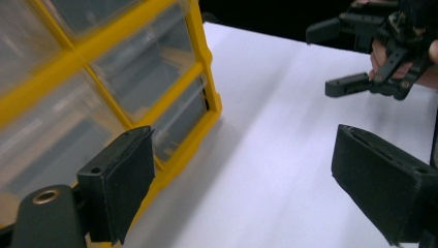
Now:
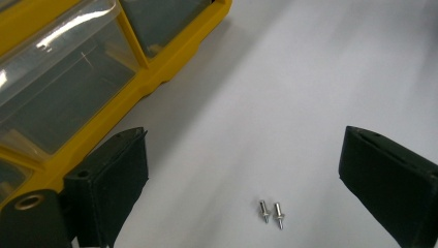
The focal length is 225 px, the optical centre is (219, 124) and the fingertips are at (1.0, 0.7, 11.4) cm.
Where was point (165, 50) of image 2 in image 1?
[175, 152]
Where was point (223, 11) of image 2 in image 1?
[216, 116]
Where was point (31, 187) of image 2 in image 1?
out of view
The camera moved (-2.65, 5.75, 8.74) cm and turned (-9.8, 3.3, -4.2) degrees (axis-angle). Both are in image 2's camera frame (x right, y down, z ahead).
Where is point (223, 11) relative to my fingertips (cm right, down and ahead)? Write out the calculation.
Same point in image 1: (216, 116)
Lens distortion: small
With the camera's turn undone = (216, 116) rotated by (9.8, -3.3, 4.2) degrees = (205, 76)
Shift in y = 76 - 11 = 65 px
Pixels from centre = 76 - 124 = -48 px
Depth = (focal length · move down - pixels from centre · move ahead) / shift = (225 · 5.75 - (-48) · 8.74) / 65 = (1293.75 - (-419.52)) / 65 = 1713.27 / 65 = 26.4 cm
Right of the camera = (x - centre x) · depth / focal length = (223 - 219) · 26.4 / 225 = 0.5 cm
Down from the camera = (y - centre y) · depth / focal length = (11 - 124) · 26.4 / 225 = -13.3 cm
From the fingertips = (right, down, depth) - fingertips = (0.5, -13.3, 26.4) - (1.0, 0.7, 11.4) = (-0.5, -14.0, 15.0) cm
Between the fingers? no
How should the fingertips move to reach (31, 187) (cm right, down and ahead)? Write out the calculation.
Same point in image 1: out of view, so can't triangulate
Estimated depth ≈ 16.5 cm
Right of the camera ≈ -14.0 cm
Down from the camera ≈ 4.7 cm
From the fingertips = (right, down, depth) - fingertips = (-14.0, 4.7, 16.5) - (1.0, 0.7, 11.4) = (-15.0, 4.0, 5.1) cm
Between the fingers? no
